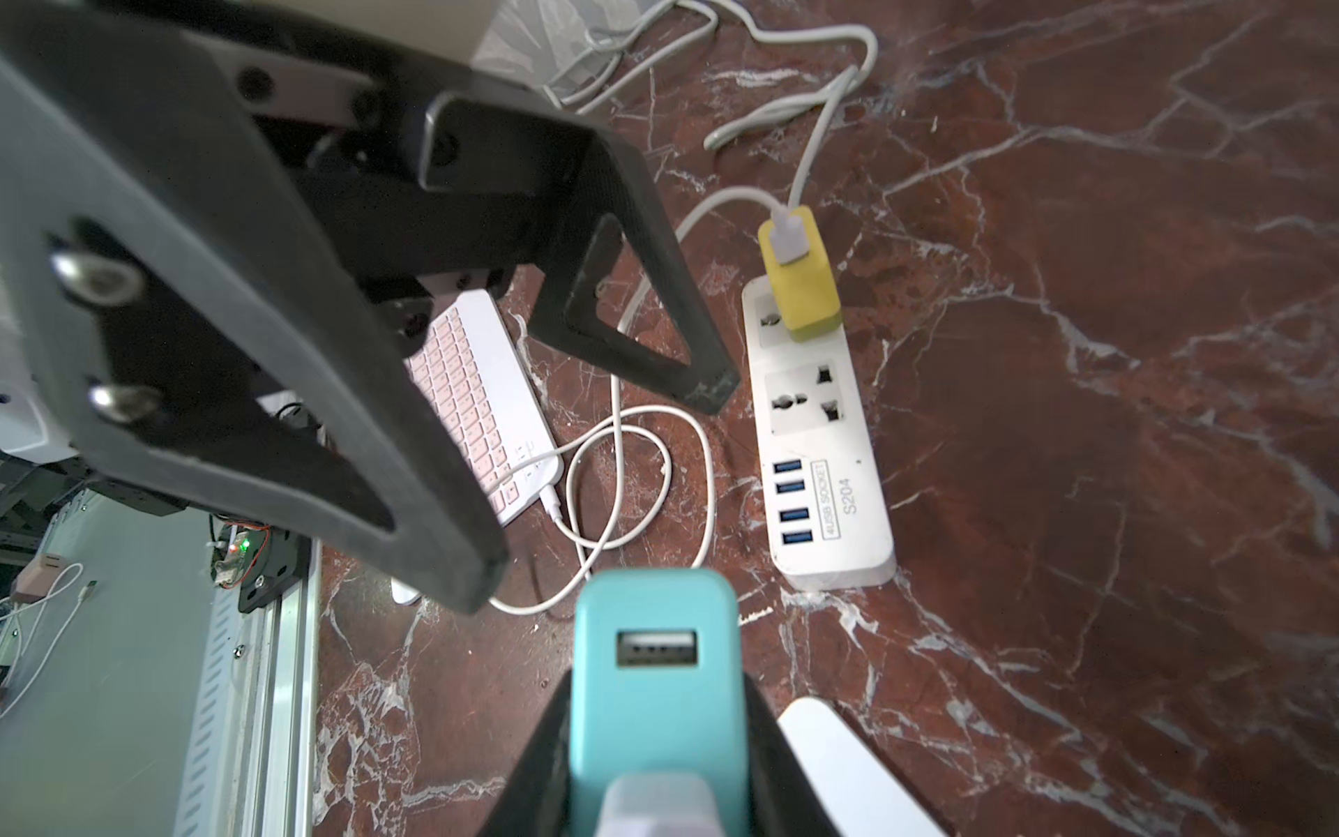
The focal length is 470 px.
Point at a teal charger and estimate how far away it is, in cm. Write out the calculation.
Pixel: (657, 667)
Opposite edges: (571, 703), (744, 703)
Size in the image = 744 - 571 = 173 px
True size ~ 2.5 cm
Depth = focal length * true size / size in the image = 470 * 2.5 / 173 = 6.8 cm
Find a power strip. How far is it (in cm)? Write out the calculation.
Pixel: (830, 533)
Opposite edges: (758, 440), (865, 423)
Size in the image = sqrt((865 - 758)**2 + (440 - 423)**2) = 108 px
True size ~ 4.8 cm
Depth = focal length * true size / size in the image = 470 * 4.8 / 108 = 20.9 cm
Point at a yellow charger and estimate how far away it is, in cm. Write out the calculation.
Pixel: (797, 266)
Opposite edges: (784, 227), (820, 335)
Size in the image = sqrt((820 - 784)**2 + (335 - 227)**2) = 114 px
True size ~ 5.5 cm
Depth = focal length * true size / size in the image = 470 * 5.5 / 114 = 22.7 cm
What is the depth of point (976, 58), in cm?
31.1
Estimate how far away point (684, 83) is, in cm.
45.7
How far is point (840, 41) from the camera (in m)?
0.381
